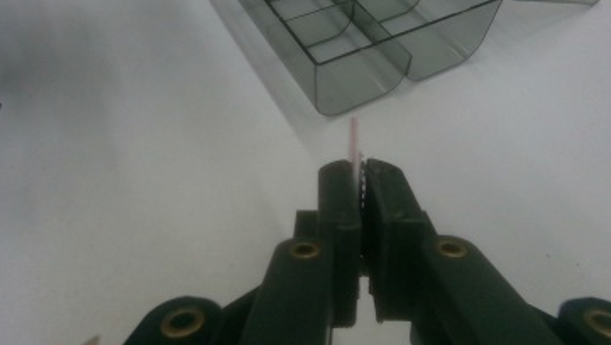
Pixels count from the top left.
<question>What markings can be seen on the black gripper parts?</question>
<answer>They have round, brass-coloured rings on them.</answer>
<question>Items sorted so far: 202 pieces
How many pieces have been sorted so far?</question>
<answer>202 pieces</answer>
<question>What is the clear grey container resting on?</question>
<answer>It is resting on a plain white surface.</answer>
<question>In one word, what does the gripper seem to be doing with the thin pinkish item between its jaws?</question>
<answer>Holding</answer>
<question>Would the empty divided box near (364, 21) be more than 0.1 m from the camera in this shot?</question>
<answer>yes</answer>
